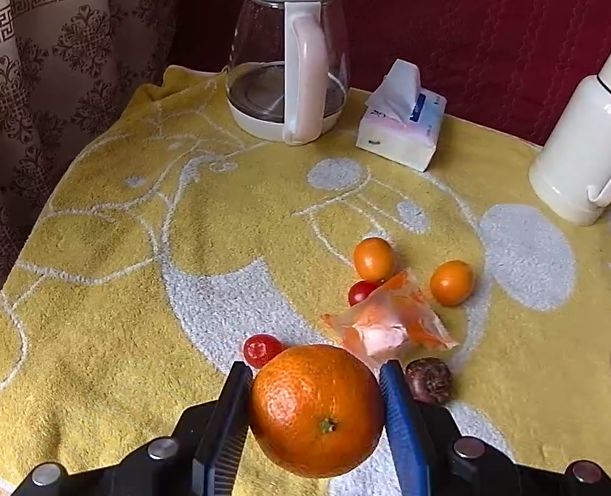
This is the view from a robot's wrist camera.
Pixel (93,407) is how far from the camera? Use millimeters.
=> roughly 253 millimeters
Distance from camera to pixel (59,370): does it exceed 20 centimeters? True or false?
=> true
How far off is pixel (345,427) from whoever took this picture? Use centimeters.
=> roughly 9.7 centimeters
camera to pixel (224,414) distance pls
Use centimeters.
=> roughly 8.8 centimeters
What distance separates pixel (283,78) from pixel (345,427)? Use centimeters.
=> roughly 41.6 centimeters
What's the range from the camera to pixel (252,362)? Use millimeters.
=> roughly 286 millimeters
